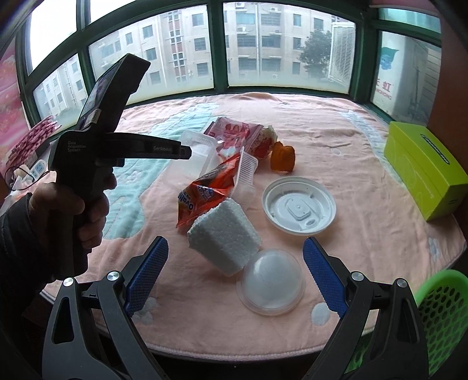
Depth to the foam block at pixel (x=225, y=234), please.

6 inches

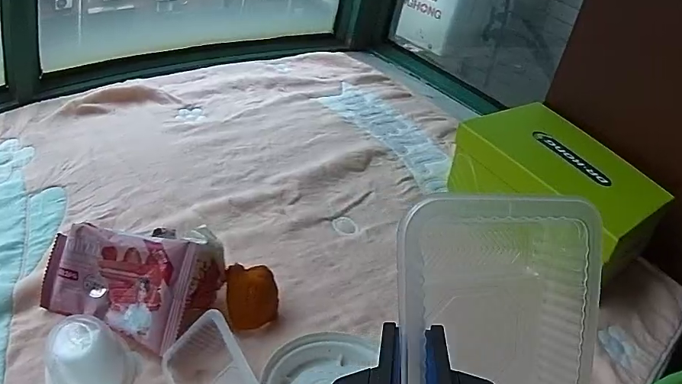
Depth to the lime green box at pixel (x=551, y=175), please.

17 inches

